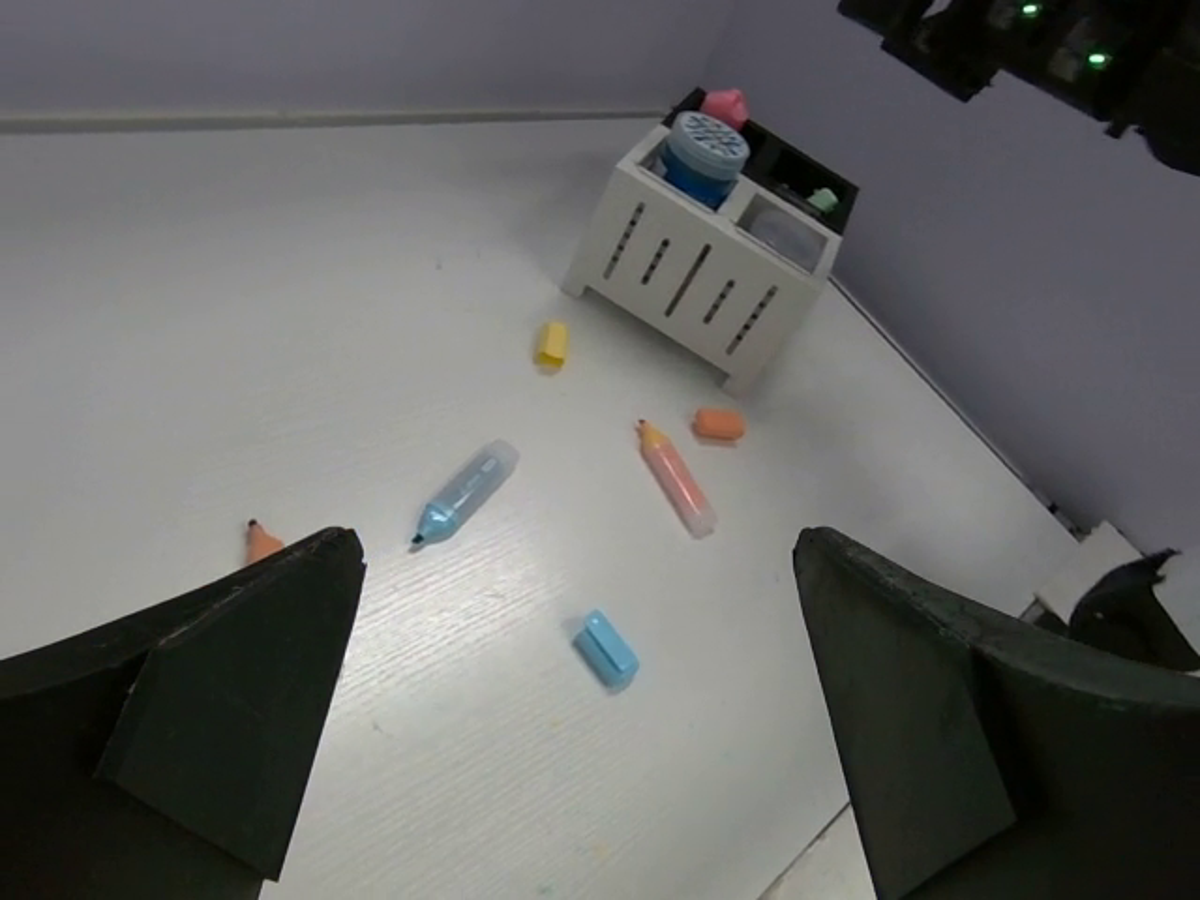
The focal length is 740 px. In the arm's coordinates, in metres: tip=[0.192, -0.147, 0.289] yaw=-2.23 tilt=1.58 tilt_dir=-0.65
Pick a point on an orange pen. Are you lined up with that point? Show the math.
Orange pen: at (660, 454)
Spot straight below the gripper: (383, 843)
Offset right in the image ≈ 0.156 m
Offset up in the image ≈ 0.282 m
Image right, in the arm's axes = (cos(yaw), sin(yaw)) = (cos(-2.23), sin(-2.23)) = (-0.612, -0.790)
Image up, in the arm's axes = (-sin(yaw), cos(yaw)) = (0.790, -0.612)
Move = offset right · image right + offset up · image up = 0.156 · (-0.612, -0.790) + 0.282 · (0.790, -0.612) = (0.127, -0.296) m
Target = tip + move = (0.192, -0.147) + (0.127, -0.296) = (0.319, -0.443) m
Length of the move = √(0.127² + (-0.296)²) = 0.322 m
Lined up (within 0.02 m)? 0.322 ≥ 0.02, so no
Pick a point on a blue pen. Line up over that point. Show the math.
Blue pen: at (494, 464)
Spot straight below the gripper: (383, 843)
Offset right in the image ≈ 0.029 m
Offset up in the image ≈ 0.234 m
Image right, in the arm's axes = (cos(yaw), sin(yaw)) = (cos(-2.23), sin(-2.23)) = (-0.612, -0.790)
Image up, in the arm's axes = (-sin(yaw), cos(yaw)) = (0.790, -0.612)
Move = offset right · image right + offset up · image up = 0.029 · (-0.612, -0.790) + 0.234 · (0.790, -0.612) = (0.167, -0.166) m
Target = tip + move = (0.192, -0.147) + (0.167, -0.166) = (0.359, -0.313) m
Length of the move = √(0.167² + (-0.166)²) = 0.235 m
Already lined up (within 0.02 m)? 0.235 ≥ 0.02, so no
